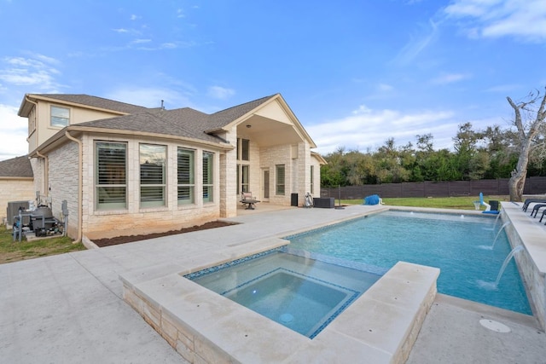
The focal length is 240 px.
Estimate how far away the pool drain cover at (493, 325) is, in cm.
267.2
